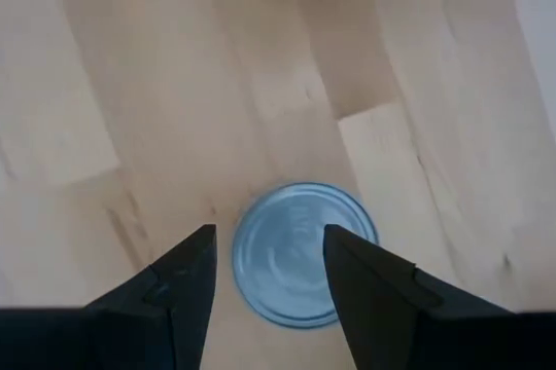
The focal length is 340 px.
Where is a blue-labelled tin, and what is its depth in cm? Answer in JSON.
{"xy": [279, 234], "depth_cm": 20.7}
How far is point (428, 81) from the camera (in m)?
0.218
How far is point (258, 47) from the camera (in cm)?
21.2
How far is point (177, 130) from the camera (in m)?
0.213
